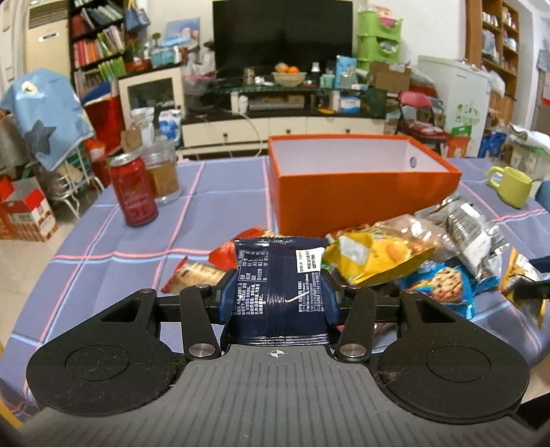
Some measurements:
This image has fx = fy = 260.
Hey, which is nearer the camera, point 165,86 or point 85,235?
point 85,235
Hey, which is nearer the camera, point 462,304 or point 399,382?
point 399,382
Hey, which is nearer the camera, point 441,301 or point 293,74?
point 441,301
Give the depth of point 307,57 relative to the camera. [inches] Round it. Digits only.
63
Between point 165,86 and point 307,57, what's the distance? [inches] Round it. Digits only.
40
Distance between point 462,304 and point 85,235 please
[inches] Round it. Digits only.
23
